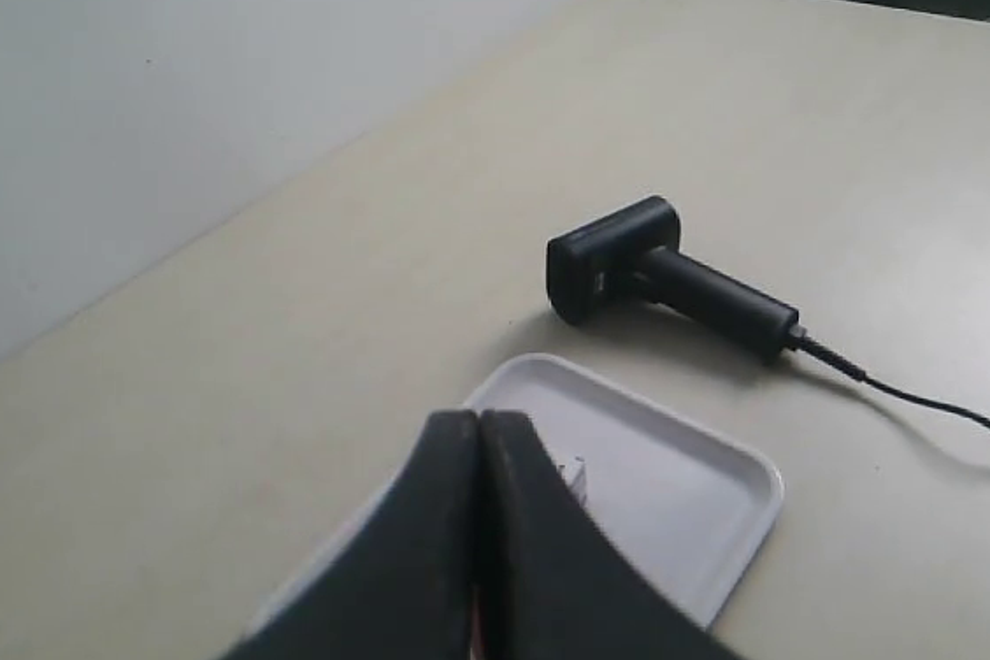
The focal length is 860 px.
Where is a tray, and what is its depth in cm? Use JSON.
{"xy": [692, 502], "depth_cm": 48.6}
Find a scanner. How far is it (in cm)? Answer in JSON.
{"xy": [657, 278], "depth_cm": 60.0}
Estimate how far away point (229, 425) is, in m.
0.586
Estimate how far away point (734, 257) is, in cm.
64.6
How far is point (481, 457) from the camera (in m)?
0.101
